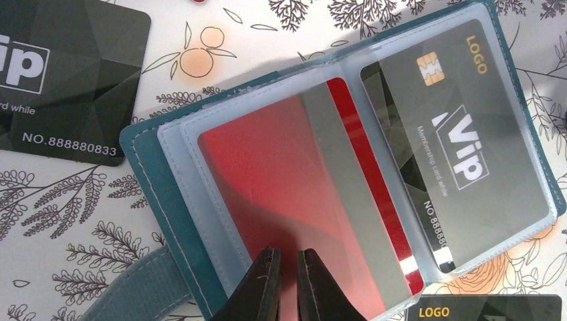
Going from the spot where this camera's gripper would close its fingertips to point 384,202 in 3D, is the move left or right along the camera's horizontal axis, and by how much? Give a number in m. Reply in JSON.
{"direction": "right", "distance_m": 0.034}

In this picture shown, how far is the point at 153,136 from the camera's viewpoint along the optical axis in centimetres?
9.2

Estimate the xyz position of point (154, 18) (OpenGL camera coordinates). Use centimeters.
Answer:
(-4.5, 4.9, -10.0)

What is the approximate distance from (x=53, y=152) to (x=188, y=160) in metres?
0.045

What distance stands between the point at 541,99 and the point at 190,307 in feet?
0.595

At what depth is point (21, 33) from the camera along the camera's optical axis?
91mm

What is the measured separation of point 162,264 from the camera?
97mm

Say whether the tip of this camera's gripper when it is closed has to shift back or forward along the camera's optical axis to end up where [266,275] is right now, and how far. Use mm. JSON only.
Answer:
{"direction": "back", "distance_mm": 23}

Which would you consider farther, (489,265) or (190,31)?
(489,265)

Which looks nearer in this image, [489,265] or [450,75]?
[450,75]

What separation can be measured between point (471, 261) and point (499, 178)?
0.035 meters

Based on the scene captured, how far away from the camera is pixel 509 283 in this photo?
0.134 m

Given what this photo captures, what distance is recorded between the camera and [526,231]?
117mm

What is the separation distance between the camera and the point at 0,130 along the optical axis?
0.293 ft

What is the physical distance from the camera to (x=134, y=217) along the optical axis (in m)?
0.098

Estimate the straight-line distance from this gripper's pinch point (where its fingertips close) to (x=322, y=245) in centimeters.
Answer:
1.3

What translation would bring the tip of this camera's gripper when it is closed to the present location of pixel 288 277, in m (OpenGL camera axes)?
(-0.001, -0.004, 0.000)

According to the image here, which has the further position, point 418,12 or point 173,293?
point 418,12

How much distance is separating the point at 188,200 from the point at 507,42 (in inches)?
6.17

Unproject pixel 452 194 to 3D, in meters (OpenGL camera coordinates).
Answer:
(0.065, -0.013, -0.111)

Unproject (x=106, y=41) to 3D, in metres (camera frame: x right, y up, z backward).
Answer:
(-0.060, 0.040, -0.096)

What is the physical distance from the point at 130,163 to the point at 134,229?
23 mm

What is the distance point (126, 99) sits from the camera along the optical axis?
9.7cm

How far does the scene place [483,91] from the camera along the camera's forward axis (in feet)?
0.367

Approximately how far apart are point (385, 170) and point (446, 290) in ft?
0.219
